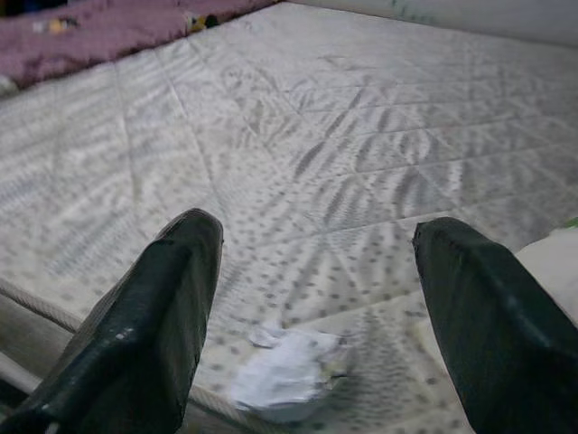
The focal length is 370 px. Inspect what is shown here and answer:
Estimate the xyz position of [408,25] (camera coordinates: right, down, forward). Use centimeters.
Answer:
(38.5, -60.9, 116.5)

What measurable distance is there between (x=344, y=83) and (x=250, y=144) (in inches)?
12.48

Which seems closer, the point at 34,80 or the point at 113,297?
the point at 113,297

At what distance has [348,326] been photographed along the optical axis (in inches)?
12.91

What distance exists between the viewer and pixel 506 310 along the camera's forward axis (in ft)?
0.201

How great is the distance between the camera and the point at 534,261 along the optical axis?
285mm

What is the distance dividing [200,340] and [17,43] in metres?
0.991

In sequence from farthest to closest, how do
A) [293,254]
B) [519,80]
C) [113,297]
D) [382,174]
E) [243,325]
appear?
1. [519,80]
2. [382,174]
3. [293,254]
4. [243,325]
5. [113,297]

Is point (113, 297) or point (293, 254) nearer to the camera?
point (113, 297)

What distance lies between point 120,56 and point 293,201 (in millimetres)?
624

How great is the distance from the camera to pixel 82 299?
1.110 ft

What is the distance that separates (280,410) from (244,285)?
0.135 m

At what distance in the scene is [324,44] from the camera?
37.65 inches

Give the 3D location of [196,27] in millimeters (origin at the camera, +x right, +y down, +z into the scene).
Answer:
(-249, -511, 989)

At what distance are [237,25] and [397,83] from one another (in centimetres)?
53.8

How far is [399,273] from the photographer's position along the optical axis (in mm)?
378

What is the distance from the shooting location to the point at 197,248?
77 millimetres

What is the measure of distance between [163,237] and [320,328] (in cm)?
26.9

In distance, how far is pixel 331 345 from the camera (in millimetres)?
267

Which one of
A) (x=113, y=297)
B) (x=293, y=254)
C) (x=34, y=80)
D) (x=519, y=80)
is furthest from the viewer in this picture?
(x=519, y=80)

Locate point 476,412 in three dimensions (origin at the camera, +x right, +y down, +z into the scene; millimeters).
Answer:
(37, 38, 71)

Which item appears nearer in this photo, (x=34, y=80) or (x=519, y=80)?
(x=34, y=80)

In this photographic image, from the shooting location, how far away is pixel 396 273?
37.8 centimetres
